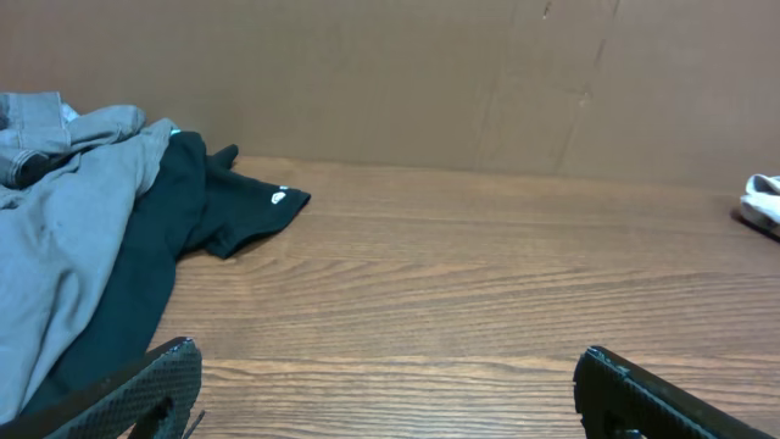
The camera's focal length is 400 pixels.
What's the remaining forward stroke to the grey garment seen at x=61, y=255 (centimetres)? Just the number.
18.4

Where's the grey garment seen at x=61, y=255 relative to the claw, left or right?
left

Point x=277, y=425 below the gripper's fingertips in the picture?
yes

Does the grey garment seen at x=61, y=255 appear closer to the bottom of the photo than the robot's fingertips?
no

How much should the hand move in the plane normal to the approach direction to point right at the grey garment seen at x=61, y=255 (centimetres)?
25.0 to the left, then 8.3 down

